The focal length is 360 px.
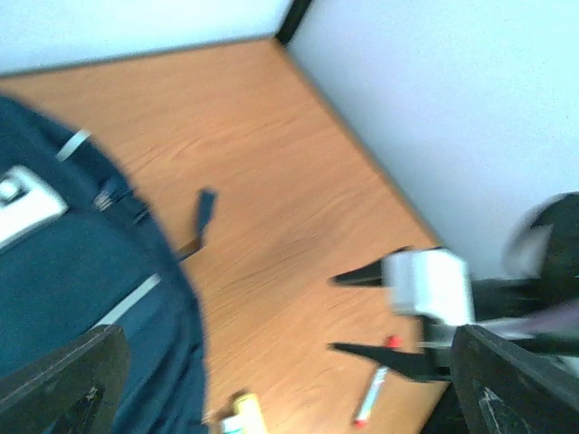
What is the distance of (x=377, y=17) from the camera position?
26.10 inches

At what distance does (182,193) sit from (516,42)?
0.555 meters

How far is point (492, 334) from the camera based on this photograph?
0.083 metres

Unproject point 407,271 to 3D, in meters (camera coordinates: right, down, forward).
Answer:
(0.079, 0.034, 0.228)

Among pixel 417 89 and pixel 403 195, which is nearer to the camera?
pixel 417 89

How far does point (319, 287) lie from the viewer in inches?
21.07

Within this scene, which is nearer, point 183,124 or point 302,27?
point 183,124

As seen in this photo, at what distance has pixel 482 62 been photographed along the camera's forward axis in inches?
22.71

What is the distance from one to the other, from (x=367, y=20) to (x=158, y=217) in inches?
21.38

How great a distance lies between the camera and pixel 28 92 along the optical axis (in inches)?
18.67

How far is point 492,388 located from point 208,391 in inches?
15.14

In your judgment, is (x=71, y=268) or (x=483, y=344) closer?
(x=483, y=344)

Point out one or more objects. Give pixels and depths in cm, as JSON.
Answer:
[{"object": "student bag", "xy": [72, 298], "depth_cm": 30.3}]

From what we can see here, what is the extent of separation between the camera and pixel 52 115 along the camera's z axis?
1.560 feet

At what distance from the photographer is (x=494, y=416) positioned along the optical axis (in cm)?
8.0

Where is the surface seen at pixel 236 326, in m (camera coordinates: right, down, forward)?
(-0.063, 0.138, 0.451)

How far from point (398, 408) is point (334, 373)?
0.112m

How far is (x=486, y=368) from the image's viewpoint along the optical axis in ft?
0.259
